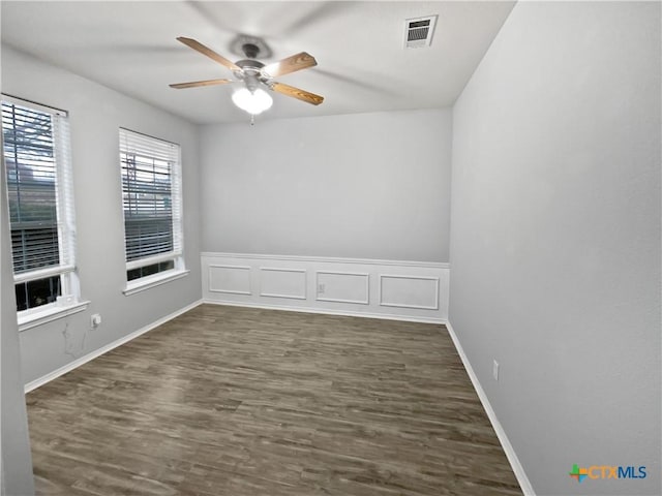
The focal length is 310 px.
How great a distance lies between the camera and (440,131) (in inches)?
155

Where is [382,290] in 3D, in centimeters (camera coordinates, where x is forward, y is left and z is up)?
(429, -70, -59)

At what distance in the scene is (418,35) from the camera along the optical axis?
86.4 inches

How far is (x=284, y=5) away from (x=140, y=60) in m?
1.48

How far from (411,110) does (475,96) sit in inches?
51.0

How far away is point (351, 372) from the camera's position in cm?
285

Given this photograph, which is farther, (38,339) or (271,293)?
(271,293)

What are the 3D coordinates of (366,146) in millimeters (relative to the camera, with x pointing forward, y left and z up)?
(4160, -472, 1347)

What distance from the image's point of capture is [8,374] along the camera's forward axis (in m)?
1.36

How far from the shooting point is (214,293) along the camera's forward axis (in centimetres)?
489

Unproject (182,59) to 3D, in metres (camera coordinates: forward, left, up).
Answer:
(2.57, 1.21, 1.54)

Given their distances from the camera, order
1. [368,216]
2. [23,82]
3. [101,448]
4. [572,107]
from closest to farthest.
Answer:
[572,107] < [101,448] < [23,82] < [368,216]

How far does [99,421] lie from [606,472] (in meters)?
2.78

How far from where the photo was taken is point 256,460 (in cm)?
184

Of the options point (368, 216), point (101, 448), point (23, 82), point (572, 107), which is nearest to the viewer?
point (572, 107)

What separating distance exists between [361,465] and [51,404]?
233 cm

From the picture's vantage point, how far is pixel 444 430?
2.08 m

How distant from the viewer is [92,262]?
312 centimetres

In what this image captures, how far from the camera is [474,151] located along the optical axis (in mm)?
2785

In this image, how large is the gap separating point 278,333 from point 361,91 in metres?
2.86

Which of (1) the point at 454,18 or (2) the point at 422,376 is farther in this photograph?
(2) the point at 422,376

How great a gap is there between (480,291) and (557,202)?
132 cm

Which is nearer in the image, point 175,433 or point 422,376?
point 175,433
